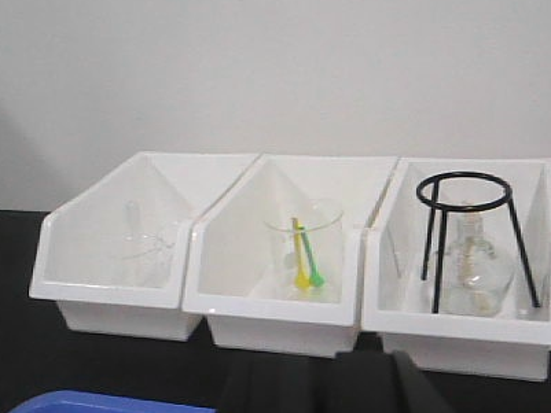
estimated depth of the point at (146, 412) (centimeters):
50.6
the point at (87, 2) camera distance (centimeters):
82.4
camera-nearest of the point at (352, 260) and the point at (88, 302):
point at (352, 260)
